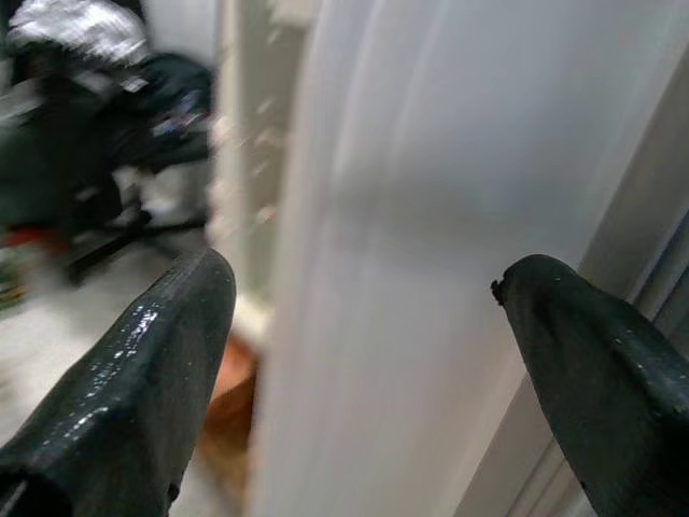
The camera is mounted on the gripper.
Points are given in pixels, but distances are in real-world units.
I'd like to know the distance between point (628, 461) and point (156, 346). No need to be exact. About 70 millimetres
I'd like to know the distance between point (73, 33) and point (70, 380). No need to be exact. About 1125 millimetres
I'd like to know the distance between point (582, 211) and point (612, 122). No need to be exact. About 20 millimetres
In this picture, how far from the camera is point (73, 33)? No need to be exact. About 921 millimetres
So how far away from us is point (156, 346) in this picture? No need to be exact. About 63 millimetres
Which is farther out, point (628, 461) or point (612, 122)? Point (612, 122)
Which is farther from the spot the photo was taken from, point (70, 380) or point (582, 211)? Point (582, 211)
